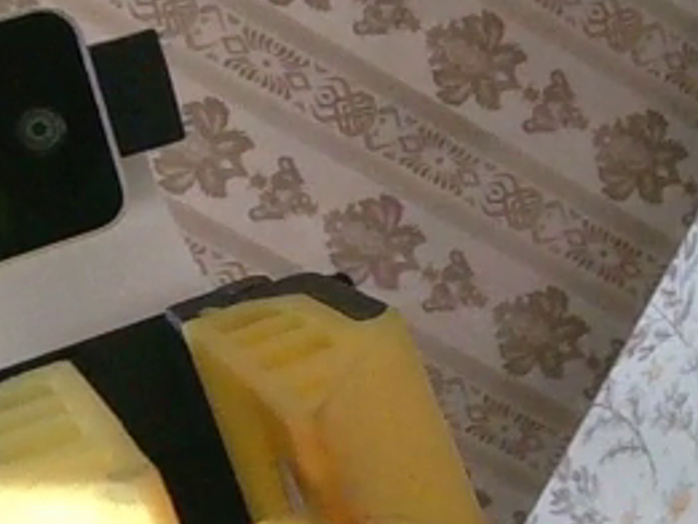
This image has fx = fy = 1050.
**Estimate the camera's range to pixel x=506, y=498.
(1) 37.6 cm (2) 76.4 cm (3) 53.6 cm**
2

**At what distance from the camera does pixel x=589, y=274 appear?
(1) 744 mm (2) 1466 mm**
1

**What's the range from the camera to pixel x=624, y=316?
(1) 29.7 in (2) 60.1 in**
1

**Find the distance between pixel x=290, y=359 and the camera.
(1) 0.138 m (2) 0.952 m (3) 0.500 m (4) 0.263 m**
1

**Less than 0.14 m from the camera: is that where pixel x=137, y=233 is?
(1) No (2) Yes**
1

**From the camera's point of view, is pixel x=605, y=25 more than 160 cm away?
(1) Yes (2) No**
2

